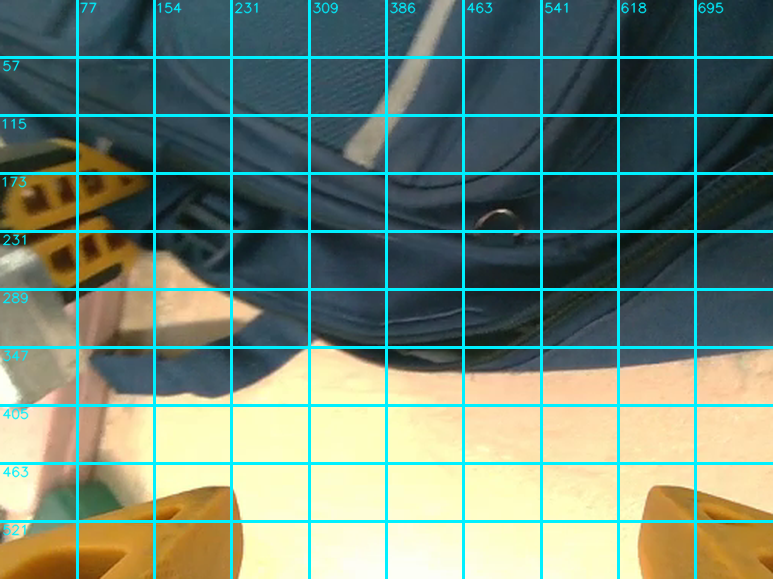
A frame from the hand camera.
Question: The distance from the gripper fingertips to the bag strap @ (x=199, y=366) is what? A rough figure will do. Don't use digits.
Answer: twenty centimetres

